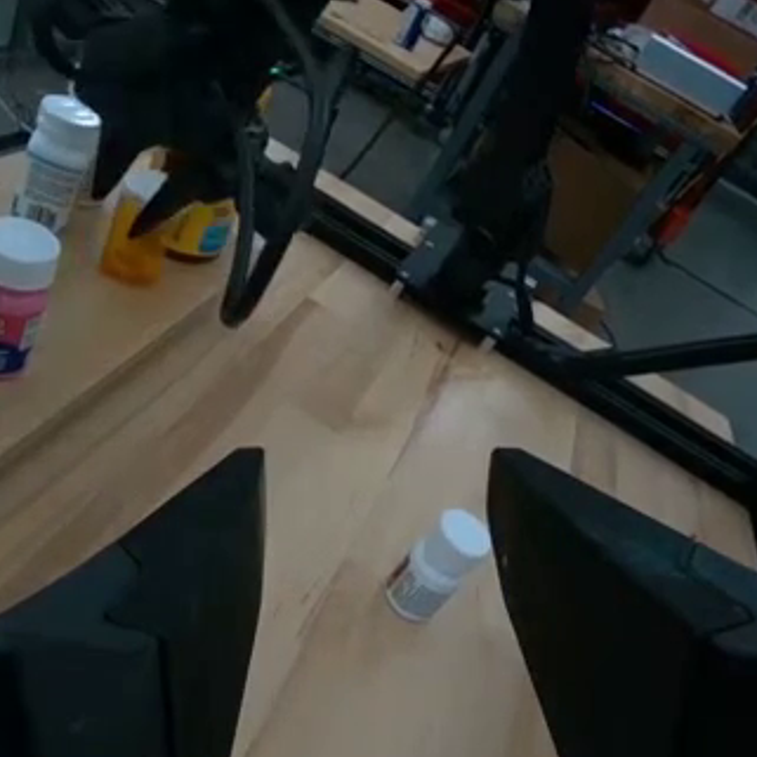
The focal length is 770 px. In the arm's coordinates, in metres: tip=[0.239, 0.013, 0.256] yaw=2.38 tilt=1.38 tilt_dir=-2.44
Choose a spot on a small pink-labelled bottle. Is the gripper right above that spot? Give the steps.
Small pink-labelled bottle: pixel (17, 298)
Going straight down, the gripper lands: below the image
Error right in the image ≈ -0.093 m
Error up in the image ≈ 0.247 m
Image right, in the arm's axes = (cos(yaw), sin(yaw)) = (cos(2.38), sin(2.38)) = (-0.724, 0.690)
Image up, in the arm's axes = (-sin(yaw), cos(yaw)) = (-0.690, -0.724)
Move = error right * image right + error up * image up = -0.093 * (-0.724, 0.690) + 0.247 * (-0.690, -0.724) = (-0.103, -0.243) m
New position = tip + move = (0.239, 0.013) + (-0.103, -0.243) = (0.136, -0.230) m
Length of the move = sqrt((-0.103)^2 + (-0.243)^2) = 0.264 m
Lined up (within 0.02 m)? 0.264 >= 0.02, so no
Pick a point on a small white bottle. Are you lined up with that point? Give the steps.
Small white bottle: pixel (60, 156)
Going straight down, the gripper lands: below the image
Error right in the image ≈ -0.108 m
Error up in the image ≈ 0.326 m
Image right, in the arm's axes = (cos(yaw), sin(yaw)) = (cos(2.38), sin(2.38)) = (-0.724, 0.690)
Image up, in the arm's axes = (-sin(yaw), cos(yaw)) = (-0.690, -0.724)
Move = error right * image right + error up * image up = -0.108 * (-0.724, 0.690) + 0.326 * (-0.690, -0.724) = (-0.147, -0.311) m
New position = tip + move = (0.239, 0.013) + (-0.147, -0.311) = (0.092, -0.298) m
Length of the move = sqrt((-0.147)^2 + (-0.311)^2) = 0.344 m
Lined up (within 0.02 m)? 0.344 >= 0.02, so no
